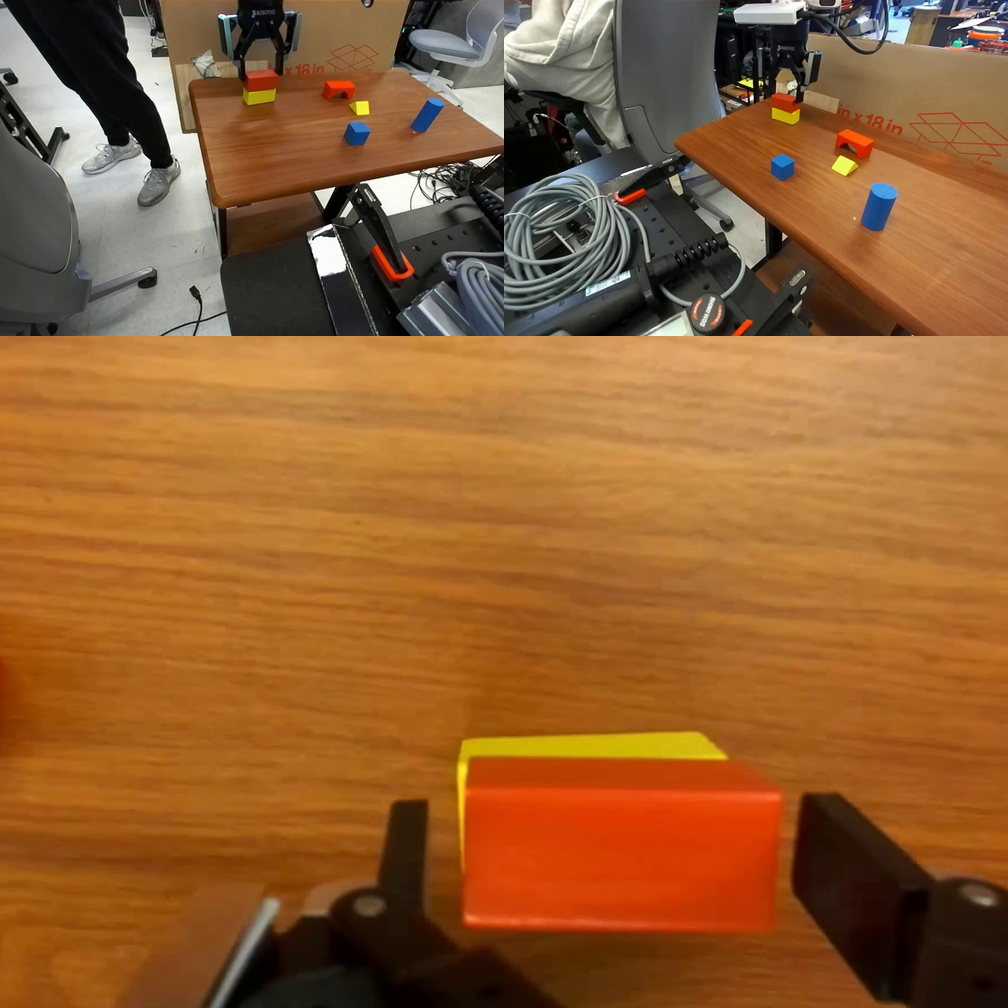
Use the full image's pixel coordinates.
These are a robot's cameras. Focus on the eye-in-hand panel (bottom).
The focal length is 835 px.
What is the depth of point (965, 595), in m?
0.206
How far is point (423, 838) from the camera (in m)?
0.143
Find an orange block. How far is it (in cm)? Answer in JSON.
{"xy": [620, 856], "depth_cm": 14.6}
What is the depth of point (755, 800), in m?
0.145
